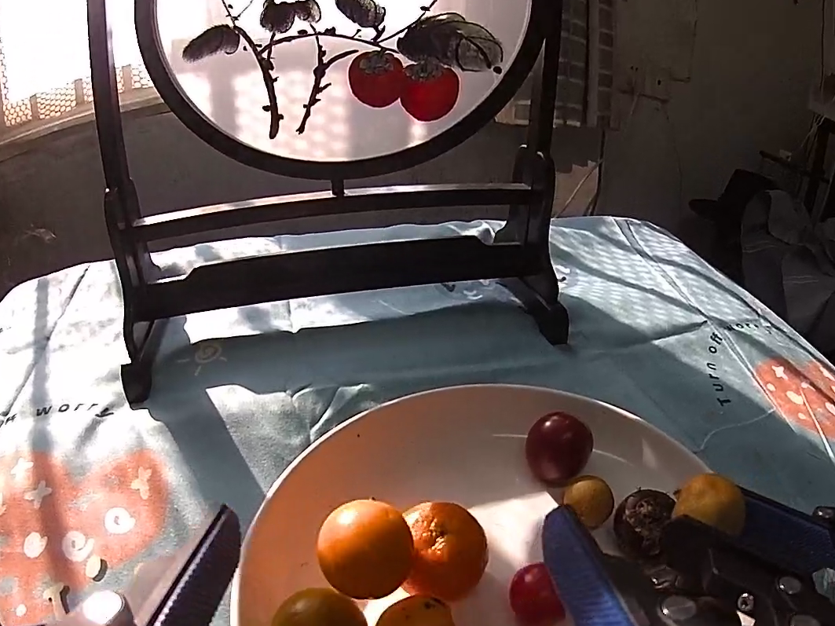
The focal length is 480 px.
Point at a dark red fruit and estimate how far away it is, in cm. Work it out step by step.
Location: (557, 444)
Opposite edges: (532, 472), (582, 422)
Size in the image = √((582 − 532)² + (472 − 422)²) = 71 px
Physical size ≈ 3.9 cm
Distance = focal length × physical size ÷ size in the image = 480 × 3.9 ÷ 71 = 26.4 cm
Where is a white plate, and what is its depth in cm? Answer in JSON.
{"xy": [439, 444], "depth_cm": 27.4}
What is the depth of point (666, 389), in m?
0.327
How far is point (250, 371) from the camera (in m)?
0.345
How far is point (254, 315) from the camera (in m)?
0.417
